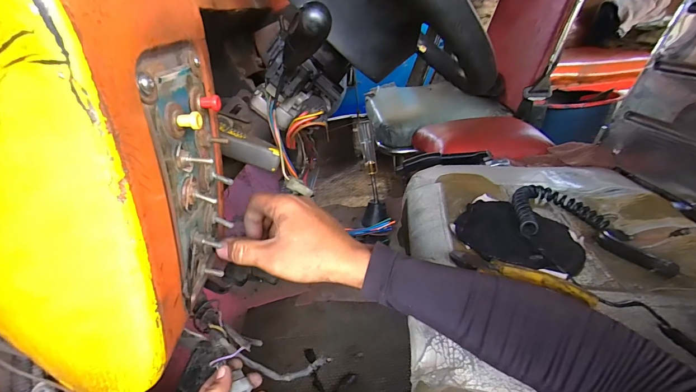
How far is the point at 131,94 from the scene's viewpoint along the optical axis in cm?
18.7

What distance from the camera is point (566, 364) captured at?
247 millimetres

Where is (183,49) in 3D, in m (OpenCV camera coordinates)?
(-0.127, -0.114, 0.256)

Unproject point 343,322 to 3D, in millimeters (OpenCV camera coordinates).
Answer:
(-11, 321, 837)

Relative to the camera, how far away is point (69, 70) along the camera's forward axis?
15.1 cm

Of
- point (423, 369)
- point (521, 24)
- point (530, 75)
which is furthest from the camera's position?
point (521, 24)

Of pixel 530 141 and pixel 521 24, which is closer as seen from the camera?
pixel 530 141

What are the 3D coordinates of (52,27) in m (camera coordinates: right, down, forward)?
(-0.127, -0.072, 0.142)

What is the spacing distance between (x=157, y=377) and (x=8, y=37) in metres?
0.249

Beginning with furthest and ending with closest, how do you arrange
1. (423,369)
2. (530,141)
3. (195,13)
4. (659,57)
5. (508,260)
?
1. (530,141)
2. (659,57)
3. (508,260)
4. (423,369)
5. (195,13)

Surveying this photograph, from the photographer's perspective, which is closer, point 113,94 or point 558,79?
point 113,94

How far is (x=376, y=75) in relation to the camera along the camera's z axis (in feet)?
1.213

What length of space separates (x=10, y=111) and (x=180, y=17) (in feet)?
0.435

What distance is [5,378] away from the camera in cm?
25.8

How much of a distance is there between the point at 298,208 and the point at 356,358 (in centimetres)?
52.9

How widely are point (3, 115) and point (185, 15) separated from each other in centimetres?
14.3

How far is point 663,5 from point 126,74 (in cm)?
185.5

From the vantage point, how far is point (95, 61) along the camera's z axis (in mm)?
159

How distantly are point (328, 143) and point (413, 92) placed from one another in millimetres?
523

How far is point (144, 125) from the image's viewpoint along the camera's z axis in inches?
7.92

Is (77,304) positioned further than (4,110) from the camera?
Yes

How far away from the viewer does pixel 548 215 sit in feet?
1.727

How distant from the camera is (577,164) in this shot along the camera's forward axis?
28.64 inches
